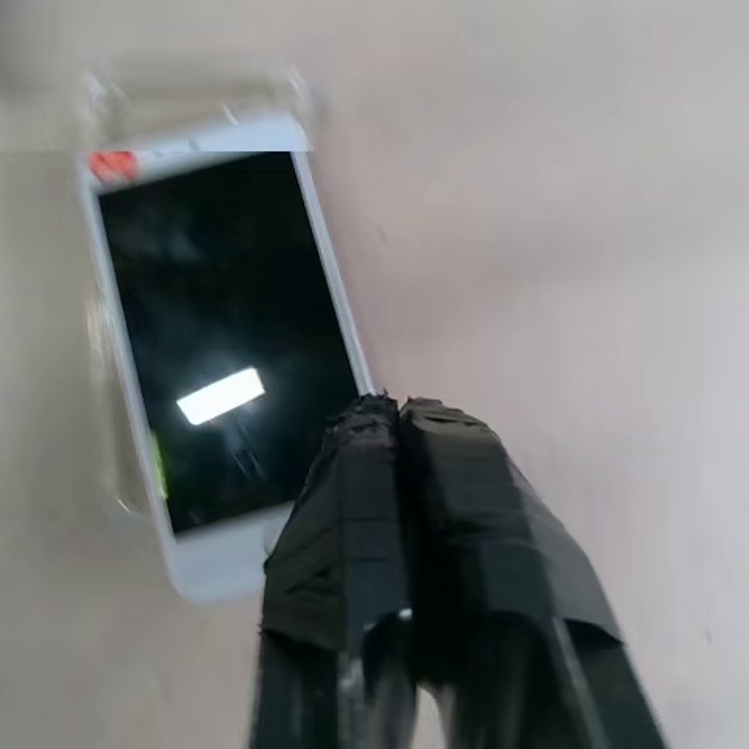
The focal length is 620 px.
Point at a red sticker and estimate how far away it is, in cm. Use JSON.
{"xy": [111, 164], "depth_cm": 16.2}
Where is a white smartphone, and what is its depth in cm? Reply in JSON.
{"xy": [239, 354], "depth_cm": 15.7}
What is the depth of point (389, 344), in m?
0.166
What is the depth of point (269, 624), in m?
0.061
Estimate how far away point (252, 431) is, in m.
0.155
